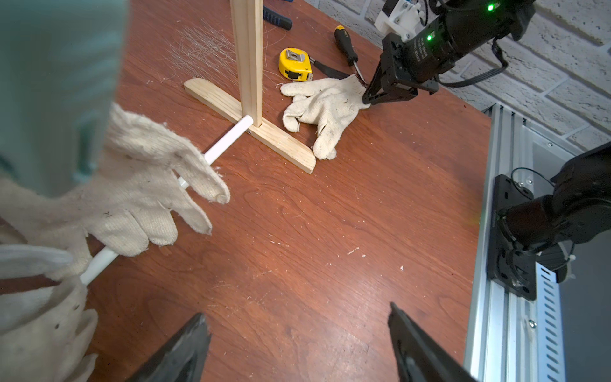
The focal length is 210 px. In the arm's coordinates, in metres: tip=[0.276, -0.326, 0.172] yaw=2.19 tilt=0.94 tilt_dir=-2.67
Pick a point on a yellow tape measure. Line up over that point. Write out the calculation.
Yellow tape measure: pixel (293, 64)
Spot straight below the gripper: (271, 314)
Offset right in the picture ≈ 0.015 m
Offset up in the picture ≈ 0.362 m
Picture right, in the arm's axes = (cos(yaw), sin(yaw)) = (cos(2.19), sin(2.19)) = (-0.580, 0.814)
Picture up, in the arm's axes = (-sin(yaw), cos(yaw)) = (-0.814, -0.580)
Move = offset right × picture right + offset up × picture up = 0.015 × (-0.580, 0.814) + 0.362 × (-0.814, -0.580) = (-0.303, -0.198) m
Target = tip + move = (0.276, -0.326) + (-0.303, -0.198) = (-0.027, -0.524) m
Length of the move = √((-0.303)² + (-0.198)²) = 0.362 m
Lined up before the move (within 0.02 m)? 0.362 ≥ 0.02, so no
